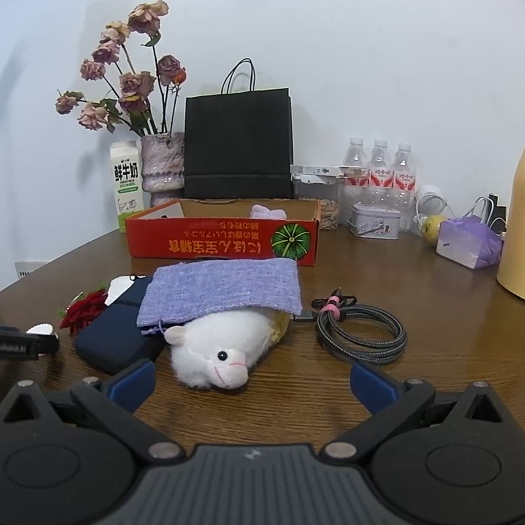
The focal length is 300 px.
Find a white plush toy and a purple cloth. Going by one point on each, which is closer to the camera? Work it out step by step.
White plush toy: at (216, 349), depth ~ 20.0 cm
Purple cloth: at (184, 292), depth ~ 25.2 cm
Compare the depths: 20.0 < 25.2
Answer: white plush toy
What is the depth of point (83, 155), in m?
0.81
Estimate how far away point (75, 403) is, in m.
0.07
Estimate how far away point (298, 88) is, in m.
0.62
